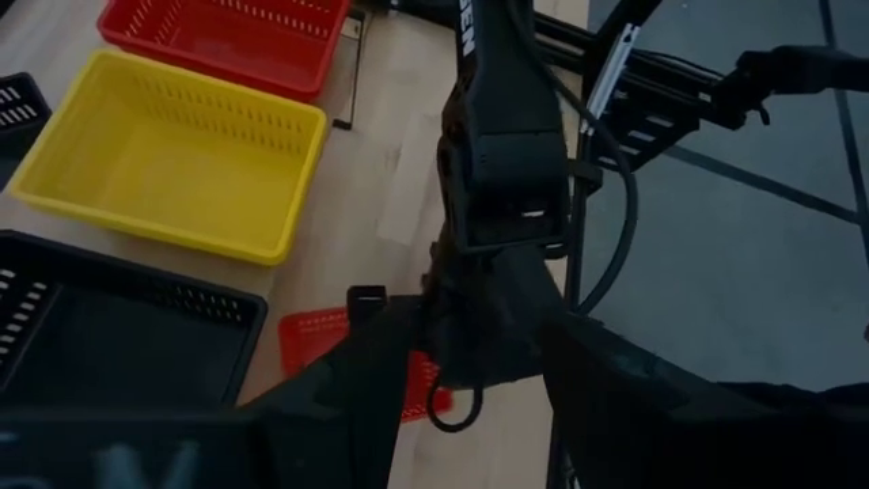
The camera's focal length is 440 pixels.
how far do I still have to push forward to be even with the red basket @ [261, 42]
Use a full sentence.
The gripper's remaining advance to be level with the red basket @ [261, 42] is 334 mm.

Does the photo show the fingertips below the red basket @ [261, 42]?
Yes.

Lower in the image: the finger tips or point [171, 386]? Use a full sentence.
In the image, point [171, 386] appears lower than the finger tips.

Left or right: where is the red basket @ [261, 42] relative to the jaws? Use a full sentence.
From the hand's current position, the red basket @ [261, 42] is to the left.

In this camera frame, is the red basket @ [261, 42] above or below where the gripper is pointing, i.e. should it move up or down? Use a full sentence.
Going by the hand-eye camera, the hand must shift toward the red basket @ [261, 42] up.

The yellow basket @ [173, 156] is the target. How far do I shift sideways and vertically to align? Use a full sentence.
In the wrist camera view, aligning the jaws with the yellow basket @ [173, 156] takes a move of 210 mm to the left and 8 mm up.

